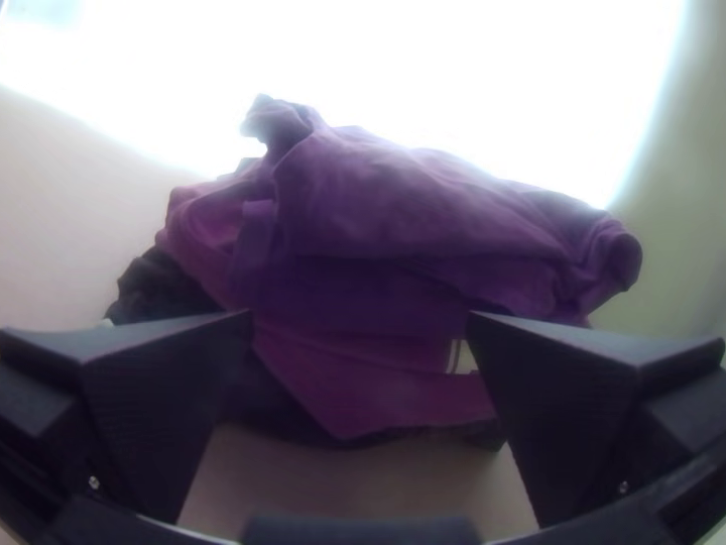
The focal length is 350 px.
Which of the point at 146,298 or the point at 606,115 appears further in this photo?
the point at 606,115

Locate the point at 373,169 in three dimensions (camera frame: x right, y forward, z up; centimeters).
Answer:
(0.6, 17.5, 5.4)

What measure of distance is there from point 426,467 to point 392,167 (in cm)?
21.5

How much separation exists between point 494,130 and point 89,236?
708 mm

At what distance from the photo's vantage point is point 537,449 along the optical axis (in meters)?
0.07

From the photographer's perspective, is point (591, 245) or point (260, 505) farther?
point (591, 245)

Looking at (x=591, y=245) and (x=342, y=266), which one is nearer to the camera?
(x=342, y=266)

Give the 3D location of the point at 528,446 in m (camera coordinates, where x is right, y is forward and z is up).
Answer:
(0.041, 0.071, -0.044)

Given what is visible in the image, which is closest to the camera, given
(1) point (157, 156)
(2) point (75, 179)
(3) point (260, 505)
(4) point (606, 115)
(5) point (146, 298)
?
(3) point (260, 505)

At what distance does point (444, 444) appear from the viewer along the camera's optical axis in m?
0.26

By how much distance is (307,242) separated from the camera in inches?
6.08

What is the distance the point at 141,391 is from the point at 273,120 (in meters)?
0.20

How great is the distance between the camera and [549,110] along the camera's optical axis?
59.8 centimetres

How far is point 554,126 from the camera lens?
0.61m

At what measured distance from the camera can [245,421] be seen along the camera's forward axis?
0.20m

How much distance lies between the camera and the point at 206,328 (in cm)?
7.8

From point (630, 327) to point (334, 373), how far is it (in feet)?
3.33

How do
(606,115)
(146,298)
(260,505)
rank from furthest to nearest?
(606,115) → (146,298) → (260,505)

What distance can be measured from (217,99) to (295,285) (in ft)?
2.09

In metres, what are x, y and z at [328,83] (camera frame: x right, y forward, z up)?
(-0.070, 0.608, 0.370)

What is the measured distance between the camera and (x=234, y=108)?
24.50 inches

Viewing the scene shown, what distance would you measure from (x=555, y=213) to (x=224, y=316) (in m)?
0.23

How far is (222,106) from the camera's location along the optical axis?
61.9 centimetres
